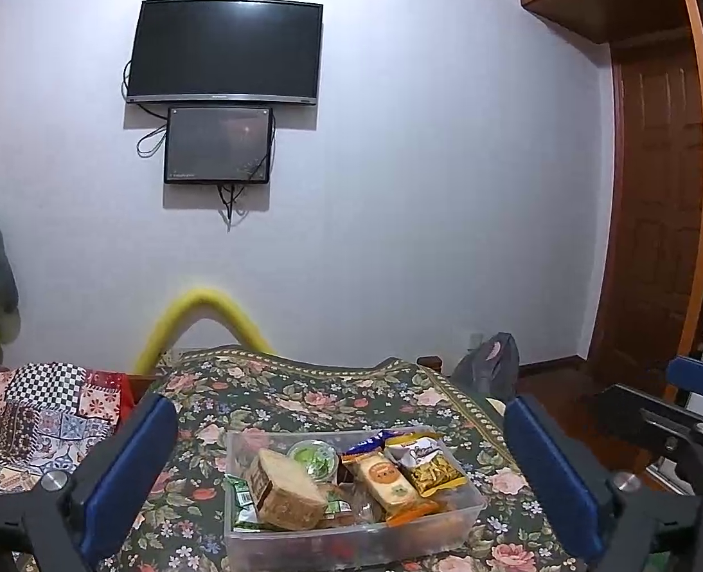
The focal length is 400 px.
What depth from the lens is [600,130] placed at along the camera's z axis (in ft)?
6.143

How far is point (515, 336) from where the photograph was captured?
6.559ft

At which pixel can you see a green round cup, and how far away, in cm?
[313, 459], 41.6 cm

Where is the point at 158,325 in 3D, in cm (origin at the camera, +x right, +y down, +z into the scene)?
(-76.5, 15.9, 143.1)

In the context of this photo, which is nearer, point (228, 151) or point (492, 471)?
point (492, 471)

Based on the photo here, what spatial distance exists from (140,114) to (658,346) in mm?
2619

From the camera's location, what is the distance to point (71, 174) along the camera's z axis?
3.986 ft

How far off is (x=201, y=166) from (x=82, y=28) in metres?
0.863

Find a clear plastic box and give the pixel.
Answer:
(354,538)

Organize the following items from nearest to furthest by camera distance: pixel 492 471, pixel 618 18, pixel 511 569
pixel 511 569, pixel 492 471, pixel 618 18

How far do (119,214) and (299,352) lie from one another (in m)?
0.939

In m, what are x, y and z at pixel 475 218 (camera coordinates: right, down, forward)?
(0.572, -0.311, 1.748)

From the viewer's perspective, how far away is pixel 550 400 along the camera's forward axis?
1.867 m

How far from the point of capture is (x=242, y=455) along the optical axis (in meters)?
0.415

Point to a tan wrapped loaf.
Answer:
(284, 488)

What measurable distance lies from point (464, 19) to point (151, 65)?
1.391 m

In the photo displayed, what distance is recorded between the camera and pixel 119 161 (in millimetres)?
1268

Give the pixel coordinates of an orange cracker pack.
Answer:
(384,480)

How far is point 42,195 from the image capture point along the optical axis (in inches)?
46.69

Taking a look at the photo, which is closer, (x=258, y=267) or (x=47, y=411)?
(x=47, y=411)

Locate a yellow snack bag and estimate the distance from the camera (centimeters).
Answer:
[428,467], 36.8 centimeters

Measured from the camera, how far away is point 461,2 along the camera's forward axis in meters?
1.475
